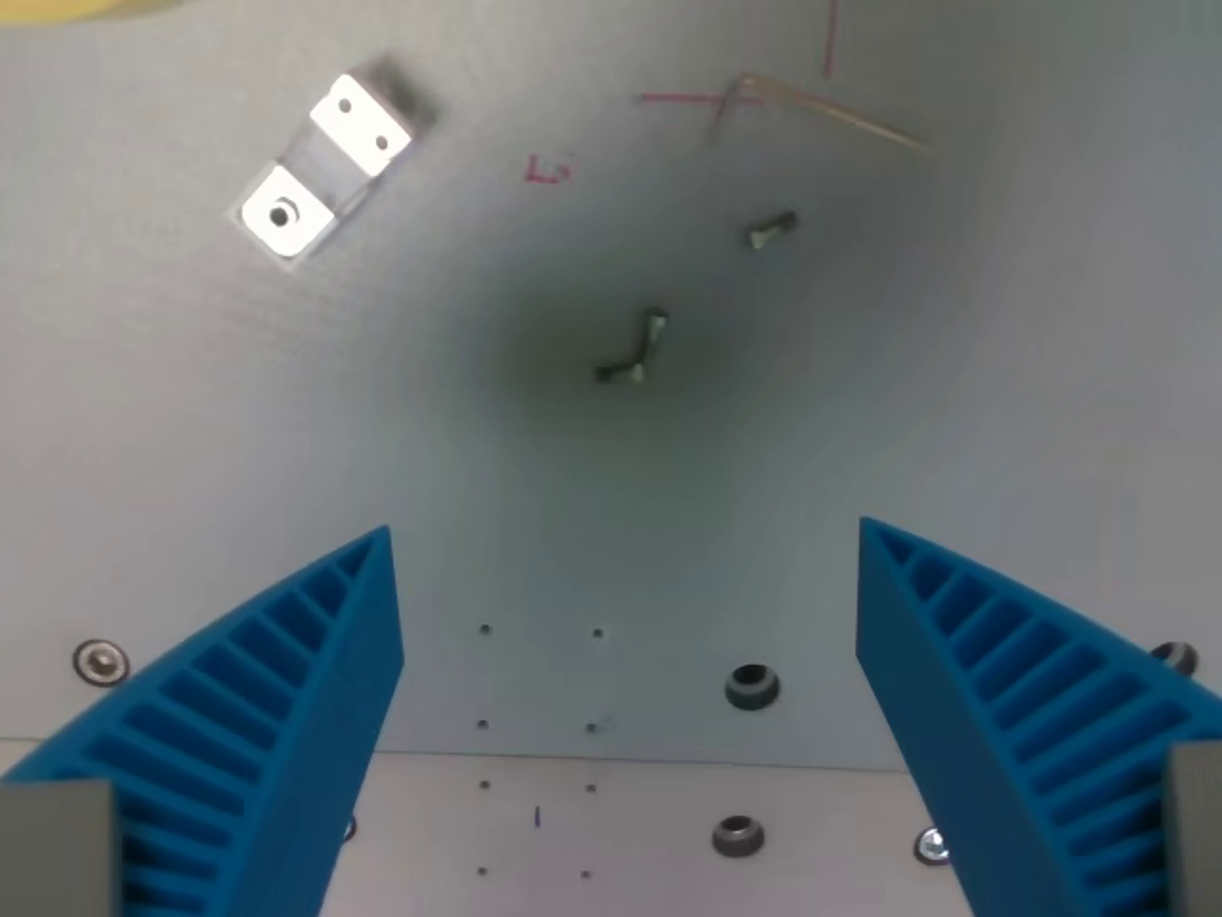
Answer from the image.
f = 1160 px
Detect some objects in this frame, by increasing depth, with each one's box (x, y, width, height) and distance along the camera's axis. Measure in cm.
small metal screw: [747, 210, 51, 40]; 32.4 cm
small metal screw: [73, 638, 57, 50]; 37.8 cm
black rubber grommet: [1151, 642, 48, 34]; 38.6 cm
black rubber grommet: [724, 663, 57, 50]; 38.7 cm
black rubber grommet: [712, 816, 54, 42]; 40.9 cm
small metal screw: [915, 827, 36, 40]; 41.3 cm

